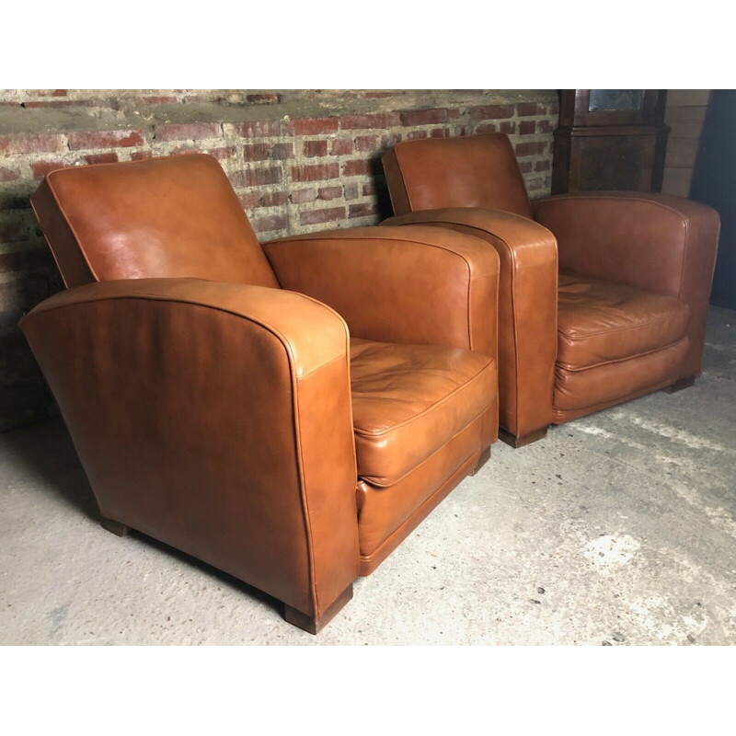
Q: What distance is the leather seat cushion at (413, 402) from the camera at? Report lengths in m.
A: 2.364 m
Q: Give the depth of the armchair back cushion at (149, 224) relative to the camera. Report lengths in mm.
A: 2577 mm
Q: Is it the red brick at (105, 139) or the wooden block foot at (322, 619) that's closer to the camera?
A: The wooden block foot
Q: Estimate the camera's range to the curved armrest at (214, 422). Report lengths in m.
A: 2.187 m
